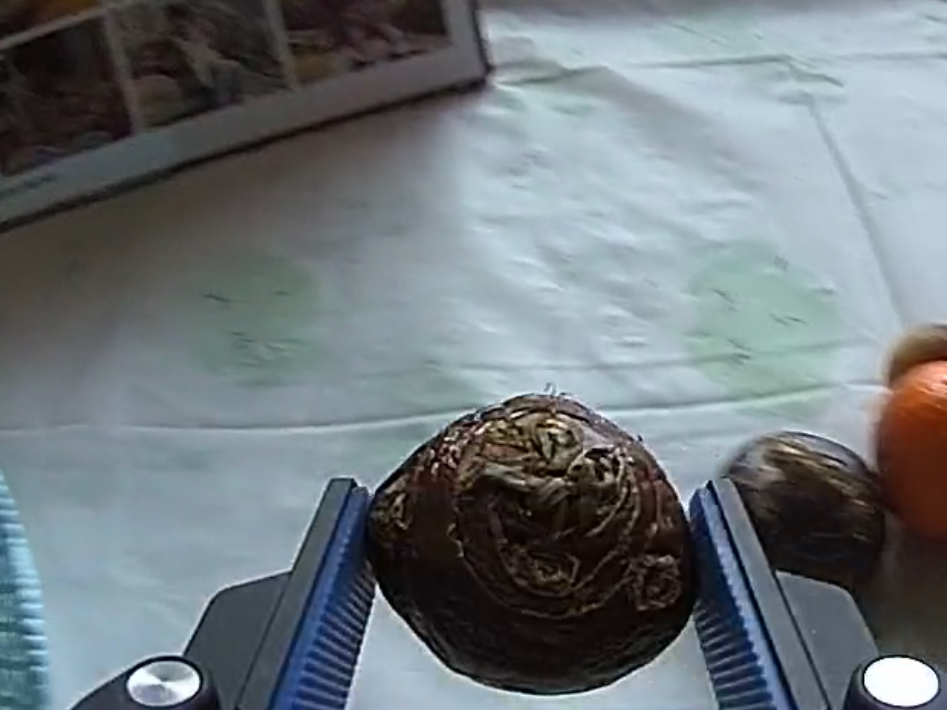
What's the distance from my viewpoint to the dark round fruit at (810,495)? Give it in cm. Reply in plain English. The dark round fruit at (810,495) has a depth from the camera of 19.0 centimeters.
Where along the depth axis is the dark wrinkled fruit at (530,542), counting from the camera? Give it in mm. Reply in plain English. The estimated depth of the dark wrinkled fruit at (530,542) from the camera is 104 millimeters.
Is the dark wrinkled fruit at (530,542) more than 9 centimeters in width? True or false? False
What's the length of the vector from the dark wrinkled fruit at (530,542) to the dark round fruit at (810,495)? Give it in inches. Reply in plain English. The vector from the dark wrinkled fruit at (530,542) to the dark round fruit at (810,495) has a length of 4.2 inches.
